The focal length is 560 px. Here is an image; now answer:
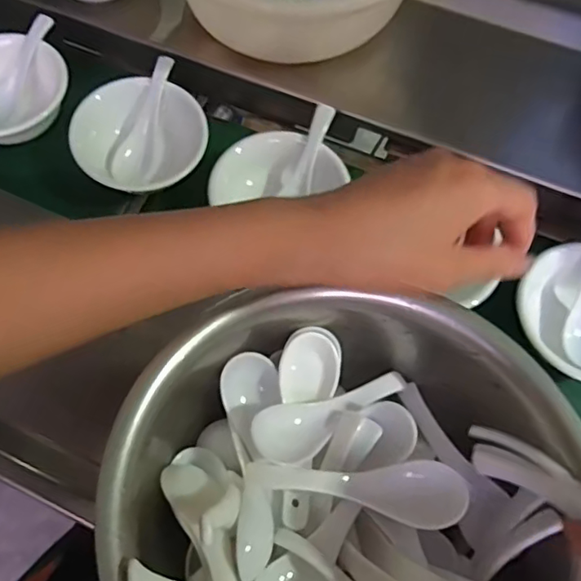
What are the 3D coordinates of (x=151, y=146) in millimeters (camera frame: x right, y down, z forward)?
(-126, -129, 504)

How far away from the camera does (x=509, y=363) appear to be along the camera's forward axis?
1.076 ft

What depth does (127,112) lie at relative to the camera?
505 mm

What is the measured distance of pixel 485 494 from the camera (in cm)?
34.0

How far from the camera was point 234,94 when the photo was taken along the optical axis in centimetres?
54.9

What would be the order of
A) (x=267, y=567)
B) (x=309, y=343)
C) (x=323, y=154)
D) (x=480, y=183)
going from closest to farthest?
(x=480, y=183)
(x=267, y=567)
(x=309, y=343)
(x=323, y=154)

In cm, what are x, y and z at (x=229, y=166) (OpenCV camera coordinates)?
(-5.1, -10.0, 46.3)

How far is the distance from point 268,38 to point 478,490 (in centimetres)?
40.8

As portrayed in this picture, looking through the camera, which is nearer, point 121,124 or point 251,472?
point 251,472

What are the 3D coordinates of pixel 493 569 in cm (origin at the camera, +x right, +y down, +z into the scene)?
(10.7, 15.0, 30.5)

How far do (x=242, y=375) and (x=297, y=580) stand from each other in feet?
0.390

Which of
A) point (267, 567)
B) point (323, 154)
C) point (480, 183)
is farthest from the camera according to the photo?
point (323, 154)

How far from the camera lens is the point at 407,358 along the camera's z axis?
0.386 m

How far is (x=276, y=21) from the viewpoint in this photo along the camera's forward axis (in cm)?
50.7

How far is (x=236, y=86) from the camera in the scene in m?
0.544

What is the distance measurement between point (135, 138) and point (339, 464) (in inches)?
13.26

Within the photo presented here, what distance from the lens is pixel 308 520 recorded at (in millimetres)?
318

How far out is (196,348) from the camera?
12.44 inches

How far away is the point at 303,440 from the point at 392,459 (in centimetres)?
5.2

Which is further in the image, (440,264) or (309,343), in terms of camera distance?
(309,343)

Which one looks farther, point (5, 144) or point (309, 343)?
point (5, 144)

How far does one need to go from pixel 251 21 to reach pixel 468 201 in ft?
1.087

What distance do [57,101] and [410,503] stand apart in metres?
0.444
